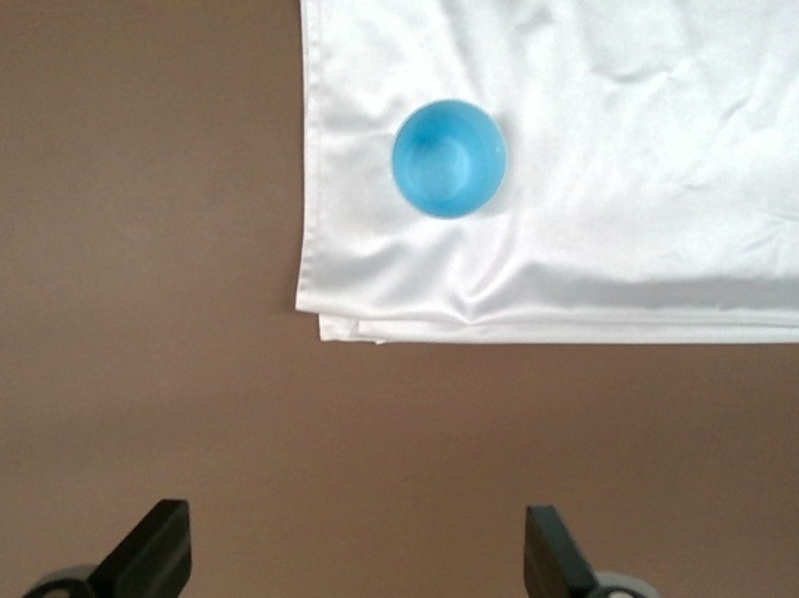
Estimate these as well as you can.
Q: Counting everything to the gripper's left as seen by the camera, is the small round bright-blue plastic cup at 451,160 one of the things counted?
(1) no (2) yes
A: 1
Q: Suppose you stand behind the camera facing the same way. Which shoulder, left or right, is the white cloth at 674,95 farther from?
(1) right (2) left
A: 2
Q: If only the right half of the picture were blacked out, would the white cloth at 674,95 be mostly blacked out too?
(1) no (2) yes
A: 2
